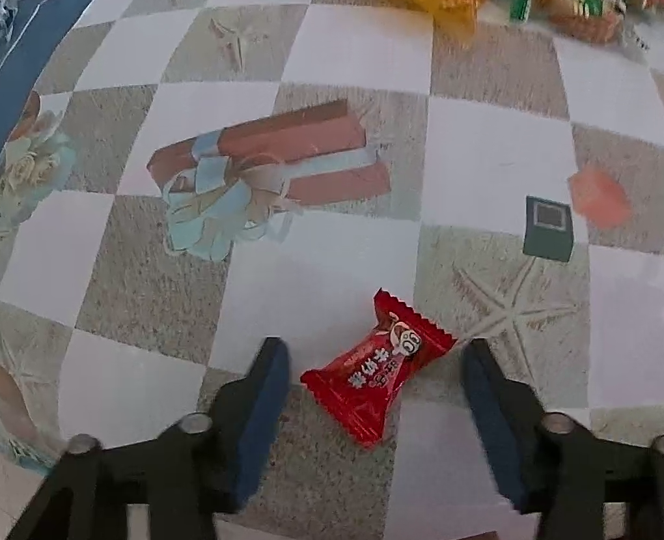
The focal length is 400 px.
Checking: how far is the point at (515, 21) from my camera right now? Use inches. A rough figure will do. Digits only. 7
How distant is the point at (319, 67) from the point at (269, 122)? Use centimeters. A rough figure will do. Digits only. 4
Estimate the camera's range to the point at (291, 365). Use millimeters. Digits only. 132
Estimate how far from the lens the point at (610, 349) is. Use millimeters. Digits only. 121
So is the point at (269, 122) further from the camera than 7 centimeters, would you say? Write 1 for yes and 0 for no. 1
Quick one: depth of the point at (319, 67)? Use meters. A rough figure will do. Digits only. 0.17
